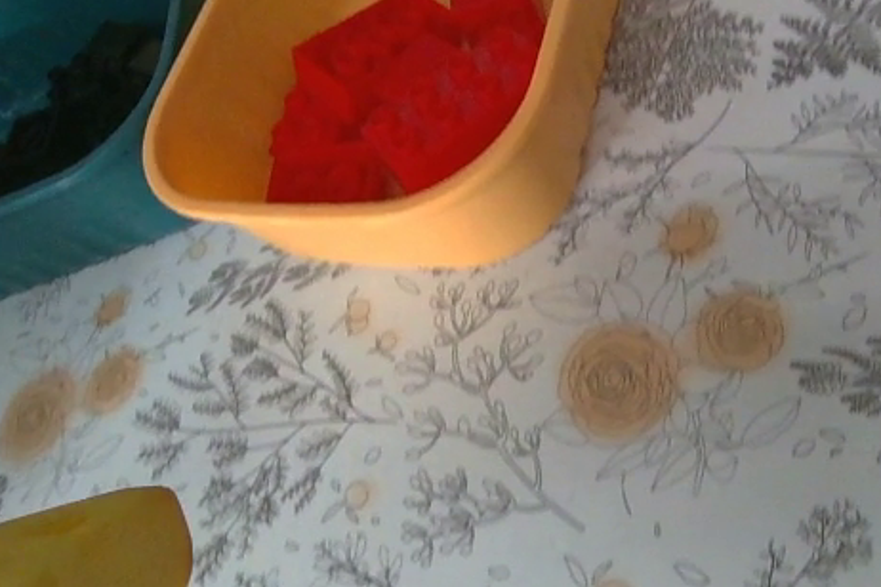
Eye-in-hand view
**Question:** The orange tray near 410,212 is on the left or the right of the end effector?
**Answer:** The orange tray near 410,212? left.

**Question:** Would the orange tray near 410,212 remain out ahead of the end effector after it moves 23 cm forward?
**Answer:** no

